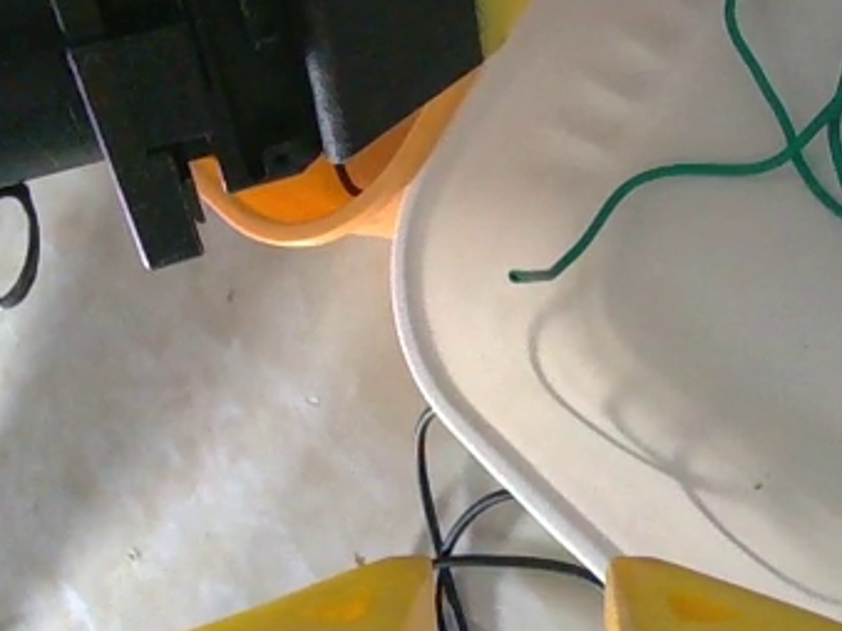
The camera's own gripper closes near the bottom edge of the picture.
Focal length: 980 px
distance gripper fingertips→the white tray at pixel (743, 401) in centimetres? About 16.9 cm.
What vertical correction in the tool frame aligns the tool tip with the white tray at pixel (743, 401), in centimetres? Down: 7.5 cm.
